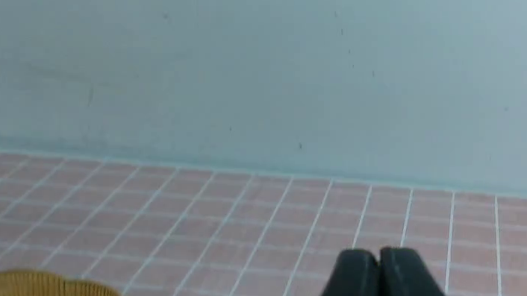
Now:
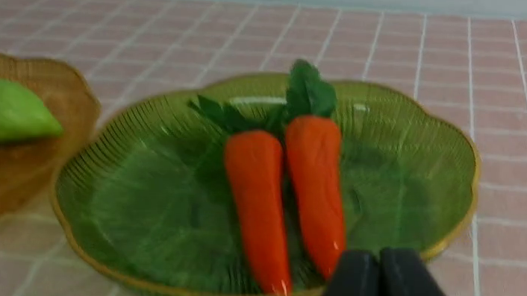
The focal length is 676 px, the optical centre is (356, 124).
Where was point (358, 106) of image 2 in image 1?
out of view
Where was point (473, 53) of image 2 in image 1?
[500, 246]
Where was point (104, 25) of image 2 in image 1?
[147, 210]
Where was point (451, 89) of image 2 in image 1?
out of view
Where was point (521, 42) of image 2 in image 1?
out of view
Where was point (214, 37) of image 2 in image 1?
[250, 226]
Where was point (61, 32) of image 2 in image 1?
[107, 220]
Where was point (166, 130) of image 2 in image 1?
out of view
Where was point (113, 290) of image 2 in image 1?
out of view
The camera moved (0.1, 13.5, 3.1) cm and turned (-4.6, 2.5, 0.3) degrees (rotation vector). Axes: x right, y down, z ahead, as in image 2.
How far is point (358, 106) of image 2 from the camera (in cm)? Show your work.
Match in image 1: out of view, so can't triangulate
Estimated depth ≈ 48.4 cm
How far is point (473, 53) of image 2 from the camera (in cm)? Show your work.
Match in image 1: (500, 246)
Lens distortion: small
With the camera's turn undone = (500, 246) rotated by (4.6, -2.5, -0.3) degrees = (468, 189)
Shift in y = 189 − 53 = 136 px
Pixels from centre = 189 − 124 = 65 px
Depth = (focal length × move down − pixels from centre × move ahead) / shift = (676 × 13.5 − 65 × 3.1) / 136 = (9126 − 201.5) / 136 = 8924.5 / 136 = 65.6 cm
